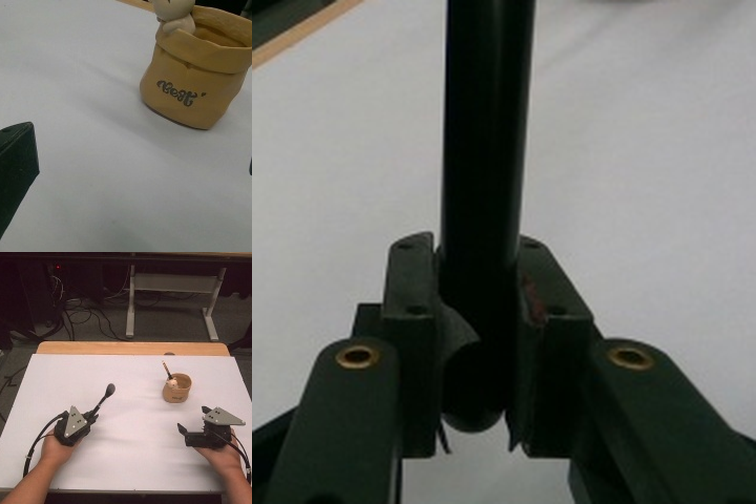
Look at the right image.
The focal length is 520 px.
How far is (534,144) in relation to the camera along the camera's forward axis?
21.6 cm

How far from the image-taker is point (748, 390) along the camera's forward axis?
0.132 m

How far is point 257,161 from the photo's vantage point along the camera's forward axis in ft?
0.812

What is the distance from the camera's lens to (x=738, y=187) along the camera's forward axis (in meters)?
0.180

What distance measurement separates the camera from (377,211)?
0.202 m

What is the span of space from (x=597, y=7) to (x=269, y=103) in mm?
193

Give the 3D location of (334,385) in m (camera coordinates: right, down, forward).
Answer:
(-0.021, 0.016, 0.061)

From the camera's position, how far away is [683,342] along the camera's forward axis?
0.143 metres

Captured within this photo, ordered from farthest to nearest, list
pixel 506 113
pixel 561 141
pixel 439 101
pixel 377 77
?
pixel 377 77 → pixel 439 101 → pixel 561 141 → pixel 506 113

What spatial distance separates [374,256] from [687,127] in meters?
0.125

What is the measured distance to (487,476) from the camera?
0.408 ft

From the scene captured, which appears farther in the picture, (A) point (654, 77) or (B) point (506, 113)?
(A) point (654, 77)

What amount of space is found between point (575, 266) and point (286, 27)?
1.685 meters

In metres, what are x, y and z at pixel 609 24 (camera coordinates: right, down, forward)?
(0.052, -0.115, 0.275)

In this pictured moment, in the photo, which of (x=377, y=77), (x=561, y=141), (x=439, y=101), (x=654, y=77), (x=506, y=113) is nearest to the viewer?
(x=506, y=113)

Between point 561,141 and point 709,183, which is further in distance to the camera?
point 561,141

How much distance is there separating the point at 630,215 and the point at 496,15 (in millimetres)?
122

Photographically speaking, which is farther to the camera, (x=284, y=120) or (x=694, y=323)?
(x=284, y=120)

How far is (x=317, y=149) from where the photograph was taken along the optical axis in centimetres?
24.4

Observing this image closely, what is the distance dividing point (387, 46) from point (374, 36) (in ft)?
0.074

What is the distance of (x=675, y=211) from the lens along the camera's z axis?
0.177m

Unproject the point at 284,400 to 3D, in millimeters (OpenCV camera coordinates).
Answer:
(-65, 44, 145)

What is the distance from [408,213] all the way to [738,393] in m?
0.122
